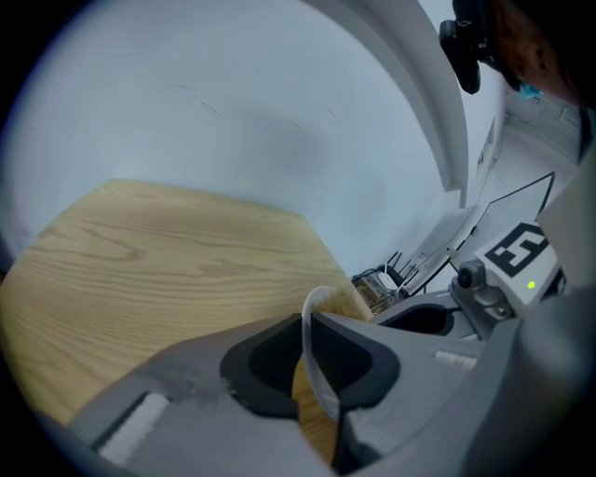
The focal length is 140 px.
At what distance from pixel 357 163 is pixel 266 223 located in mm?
382

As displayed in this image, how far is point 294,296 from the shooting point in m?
0.192

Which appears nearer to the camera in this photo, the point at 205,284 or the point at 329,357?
the point at 329,357

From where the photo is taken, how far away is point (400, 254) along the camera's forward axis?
1210mm

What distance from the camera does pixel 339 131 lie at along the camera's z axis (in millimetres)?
346

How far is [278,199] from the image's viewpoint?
1.370ft

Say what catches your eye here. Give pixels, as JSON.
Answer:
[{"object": "thin white plate", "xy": [308, 328]}]

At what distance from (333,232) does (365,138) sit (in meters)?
0.390

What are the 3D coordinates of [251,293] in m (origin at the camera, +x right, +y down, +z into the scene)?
(-0.060, 0.065, 0.167)

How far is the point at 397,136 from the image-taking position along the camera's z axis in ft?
1.354

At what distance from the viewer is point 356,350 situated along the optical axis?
0.185 ft

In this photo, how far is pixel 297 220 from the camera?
0.409m

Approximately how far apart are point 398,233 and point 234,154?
3.565ft

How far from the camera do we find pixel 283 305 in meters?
0.174

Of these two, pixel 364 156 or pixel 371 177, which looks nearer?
pixel 364 156

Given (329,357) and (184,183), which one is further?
(184,183)

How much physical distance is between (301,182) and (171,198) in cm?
34.1

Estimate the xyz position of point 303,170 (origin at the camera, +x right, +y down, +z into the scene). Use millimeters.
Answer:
(10, -213, 387)
